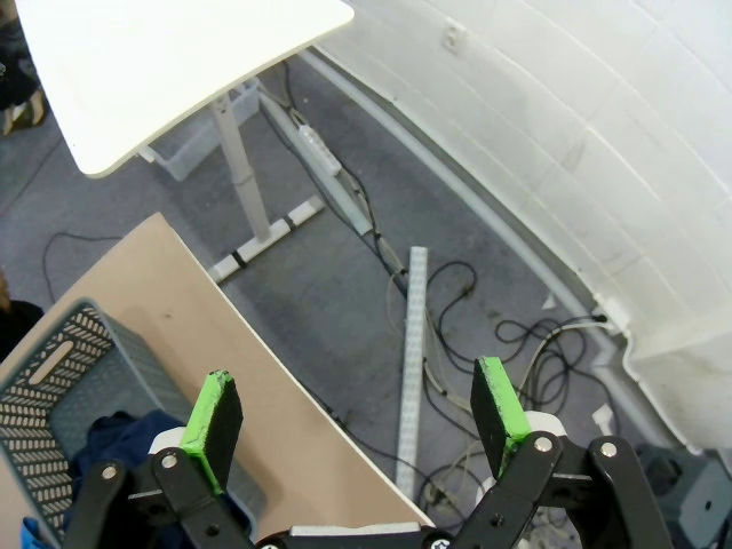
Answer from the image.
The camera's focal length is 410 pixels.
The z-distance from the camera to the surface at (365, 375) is 1.37 m.
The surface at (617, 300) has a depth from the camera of 1.34 m.
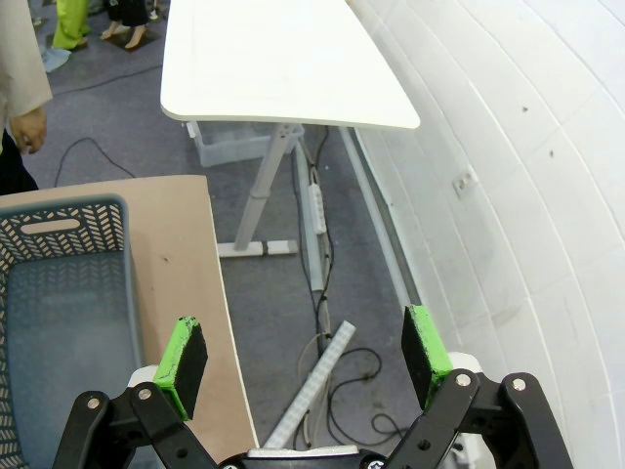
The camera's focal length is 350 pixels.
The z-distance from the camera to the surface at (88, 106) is 1.54 m.
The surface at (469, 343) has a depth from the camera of 1.32 m.
